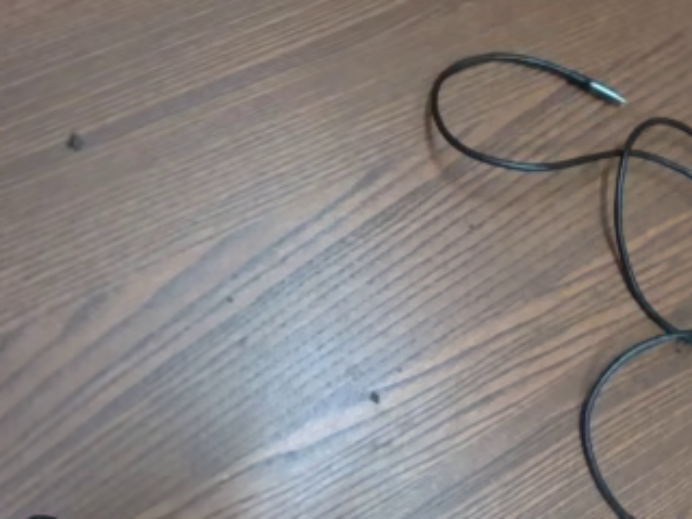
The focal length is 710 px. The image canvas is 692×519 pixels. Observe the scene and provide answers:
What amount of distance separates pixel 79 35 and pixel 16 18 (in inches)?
1.42

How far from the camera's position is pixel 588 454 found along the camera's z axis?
412 millimetres

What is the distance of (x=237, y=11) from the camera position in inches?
18.63

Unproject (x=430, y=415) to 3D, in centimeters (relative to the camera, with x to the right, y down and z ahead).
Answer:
(5.0, 9.2, 40.9)

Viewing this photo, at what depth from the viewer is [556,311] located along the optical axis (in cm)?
43.9

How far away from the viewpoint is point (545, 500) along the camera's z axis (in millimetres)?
402

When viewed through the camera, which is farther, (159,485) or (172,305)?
(172,305)

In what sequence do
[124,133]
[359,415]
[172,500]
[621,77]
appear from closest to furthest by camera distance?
[172,500] → [359,415] → [124,133] → [621,77]

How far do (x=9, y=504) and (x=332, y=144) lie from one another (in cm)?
27.0

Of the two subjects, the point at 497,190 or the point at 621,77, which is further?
the point at 621,77

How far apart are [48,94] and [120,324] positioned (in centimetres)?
14.5

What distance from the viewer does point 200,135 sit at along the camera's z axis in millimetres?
444

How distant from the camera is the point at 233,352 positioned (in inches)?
16.02

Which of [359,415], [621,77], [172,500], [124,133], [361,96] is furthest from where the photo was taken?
[621,77]

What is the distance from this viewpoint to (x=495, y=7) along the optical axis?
50.2 cm

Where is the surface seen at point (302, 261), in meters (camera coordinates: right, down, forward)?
(-0.025, 0.002, 0.428)

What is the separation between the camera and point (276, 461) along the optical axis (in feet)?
1.28

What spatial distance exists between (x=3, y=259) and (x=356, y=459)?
0.22 meters

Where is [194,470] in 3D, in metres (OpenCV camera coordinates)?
(-0.081, 0.114, 0.385)

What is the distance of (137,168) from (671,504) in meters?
0.38

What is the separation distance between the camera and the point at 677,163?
1.589 feet

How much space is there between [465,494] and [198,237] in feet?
0.71
